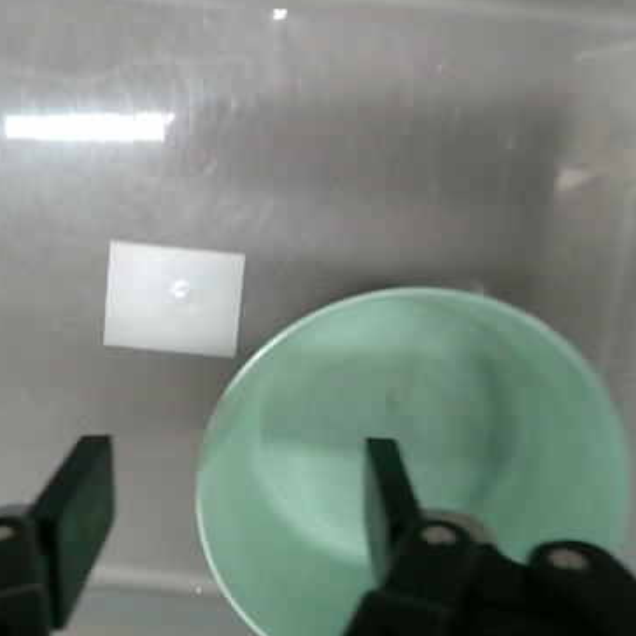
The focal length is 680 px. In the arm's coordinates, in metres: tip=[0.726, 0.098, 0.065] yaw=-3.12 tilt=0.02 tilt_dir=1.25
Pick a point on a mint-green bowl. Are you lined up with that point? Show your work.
Mint-green bowl: pixel (505, 424)
Going straight down, the gripper lands at: (250, 402)
Gap right in the image ~ 0.086 m
Gap up in the image ~ -0.009 m
Image right, in the arm's axes = (cos(yaw), sin(yaw)) = (cos(-3.12), sin(-3.12)) = (-1.000, -0.022)
Image up, in the arm's axes = (-sin(yaw), cos(yaw)) = (0.022, -1.000)
Move = gap right * image right + gap up * image up = 0.086 * (-1.000, -0.022) + (-0.009) * (0.022, -1.000) = (-0.086, 0.007) m
Goal = tip + move = (0.726, 0.098) + (-0.086, 0.007) = (0.640, 0.105) m
Length of the move = sqrt((-0.086)**2 + 0.007**2) = 0.086 m
Lined up (within 0.02 m)? 0.086 >= 0.02, so no
